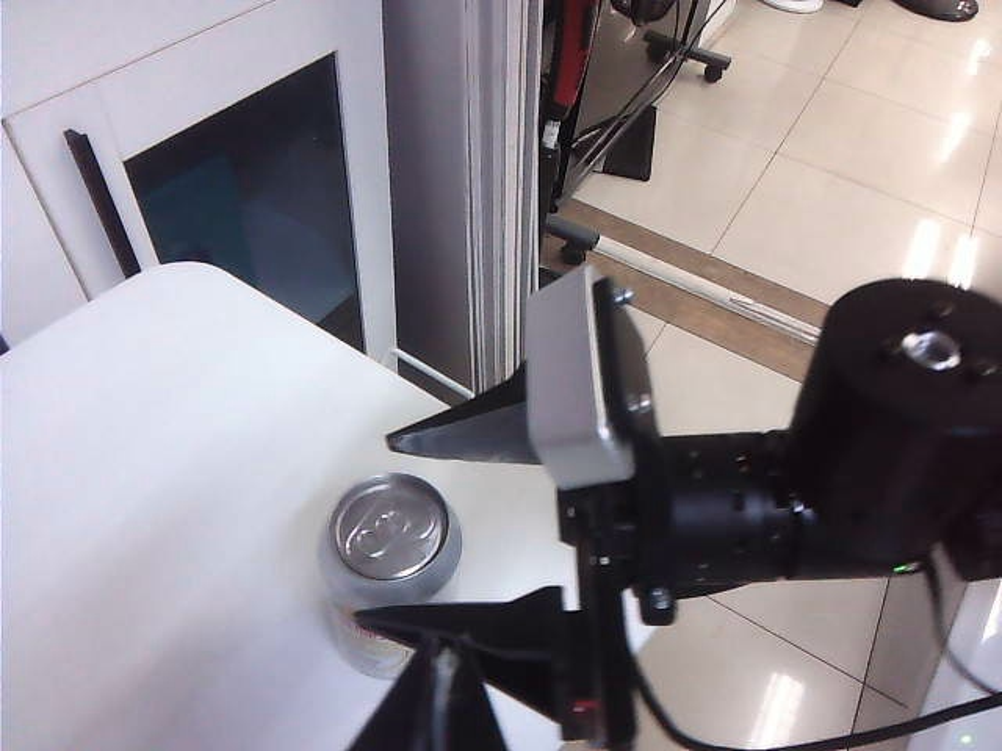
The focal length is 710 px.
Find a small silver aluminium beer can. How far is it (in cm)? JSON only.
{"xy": [392, 546], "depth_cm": 30.9}
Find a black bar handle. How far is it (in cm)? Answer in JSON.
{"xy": [79, 141], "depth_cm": 52.6}
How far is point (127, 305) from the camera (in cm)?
54.0
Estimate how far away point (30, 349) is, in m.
0.51
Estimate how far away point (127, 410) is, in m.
0.48
